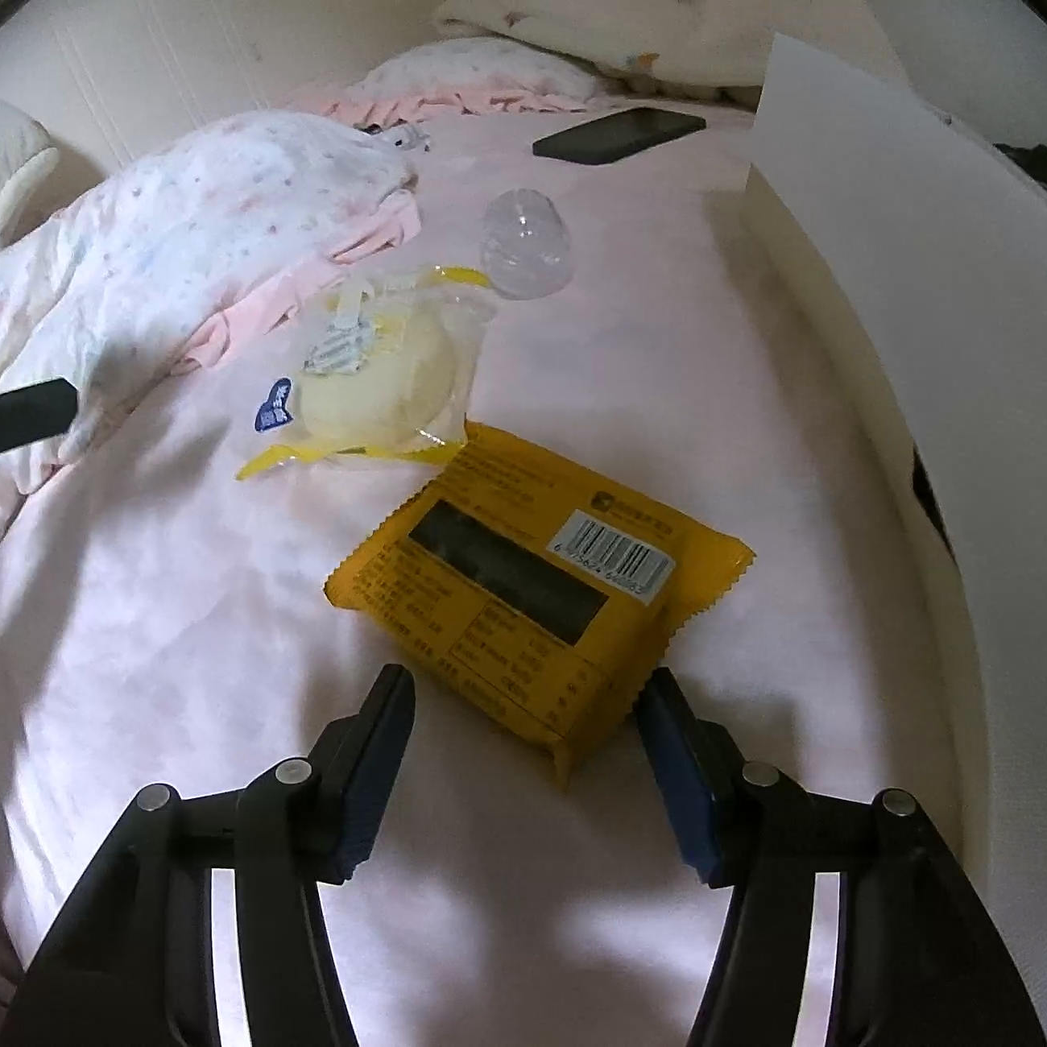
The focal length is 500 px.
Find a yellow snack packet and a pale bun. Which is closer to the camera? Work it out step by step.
Yellow snack packet: at (539, 585), depth: about 13.1 cm
Pale bun: at (374, 387), depth: about 17.3 cm
Depths: 13.1 < 17.3
Closer to the camera: yellow snack packet
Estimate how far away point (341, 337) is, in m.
0.179
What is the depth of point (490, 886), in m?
0.107
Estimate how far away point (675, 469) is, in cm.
15.4
